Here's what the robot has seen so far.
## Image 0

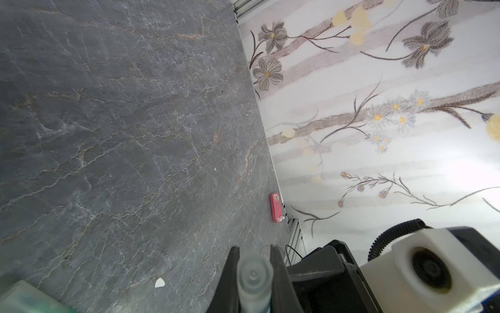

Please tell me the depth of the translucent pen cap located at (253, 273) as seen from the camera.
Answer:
approx. 72 mm
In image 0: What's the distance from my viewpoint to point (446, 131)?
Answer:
approx. 460 mm
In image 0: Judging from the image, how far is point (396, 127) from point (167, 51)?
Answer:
approx. 590 mm
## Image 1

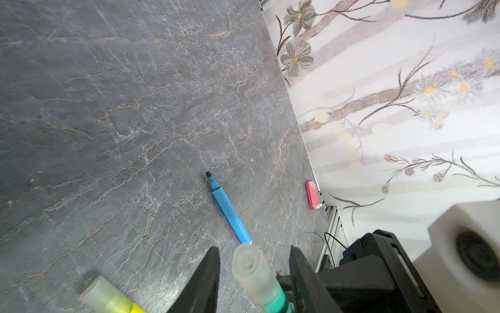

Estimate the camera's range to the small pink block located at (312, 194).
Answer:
approx. 491 mm
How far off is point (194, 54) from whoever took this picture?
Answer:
approx. 269 mm
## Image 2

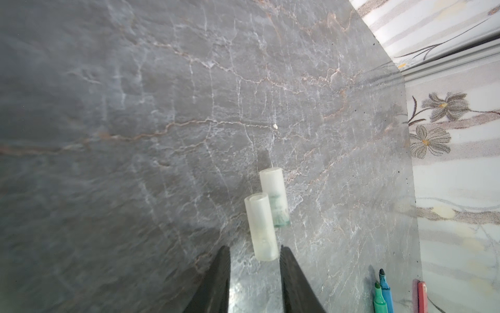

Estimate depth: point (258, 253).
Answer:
approx. 106 mm
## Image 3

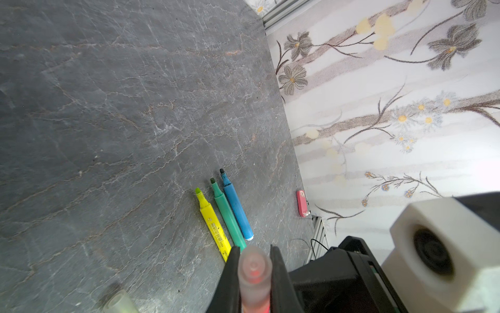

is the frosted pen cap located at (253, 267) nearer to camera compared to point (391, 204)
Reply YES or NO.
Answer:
YES
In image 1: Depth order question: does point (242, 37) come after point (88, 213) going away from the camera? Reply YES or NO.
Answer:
YES
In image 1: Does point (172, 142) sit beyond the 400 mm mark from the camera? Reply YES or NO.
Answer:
NO
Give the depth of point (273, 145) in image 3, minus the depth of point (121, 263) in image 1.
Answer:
311 mm
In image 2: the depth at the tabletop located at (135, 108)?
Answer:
approx. 77 mm
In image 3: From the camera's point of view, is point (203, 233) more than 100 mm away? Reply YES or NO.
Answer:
YES
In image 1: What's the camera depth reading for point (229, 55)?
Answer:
approx. 339 mm
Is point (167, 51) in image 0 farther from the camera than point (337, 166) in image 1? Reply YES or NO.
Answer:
NO
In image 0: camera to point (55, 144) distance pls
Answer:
approx. 141 mm
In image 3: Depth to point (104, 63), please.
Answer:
approx. 168 mm
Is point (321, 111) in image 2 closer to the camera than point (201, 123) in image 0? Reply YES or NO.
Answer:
YES
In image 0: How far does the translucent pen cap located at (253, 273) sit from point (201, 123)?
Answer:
approx. 263 mm
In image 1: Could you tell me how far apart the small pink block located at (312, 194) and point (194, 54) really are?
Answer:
approx. 420 mm
